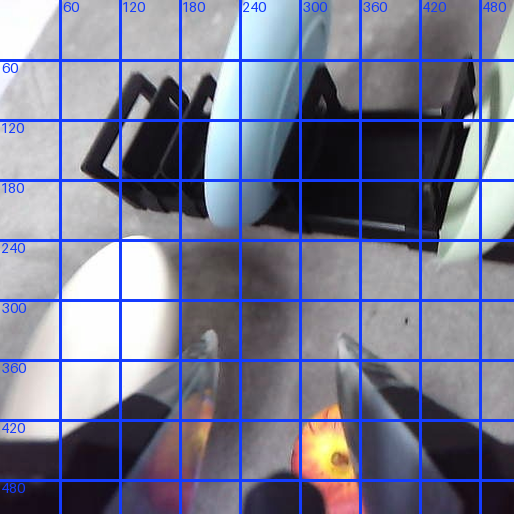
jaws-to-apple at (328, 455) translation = Right 2.8 centimetres, down 12.5 centimetres, forward 9.1 centimetres.
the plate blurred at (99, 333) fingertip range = 31.6 centimetres.
